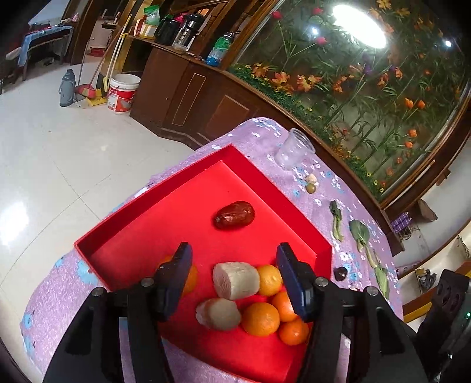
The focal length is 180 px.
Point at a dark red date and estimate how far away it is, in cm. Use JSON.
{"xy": [235, 215], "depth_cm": 18.9}
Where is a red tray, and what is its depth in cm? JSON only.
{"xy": [147, 224], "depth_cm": 15.1}
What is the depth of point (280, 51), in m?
0.975
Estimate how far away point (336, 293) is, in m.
0.063
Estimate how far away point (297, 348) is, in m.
0.149
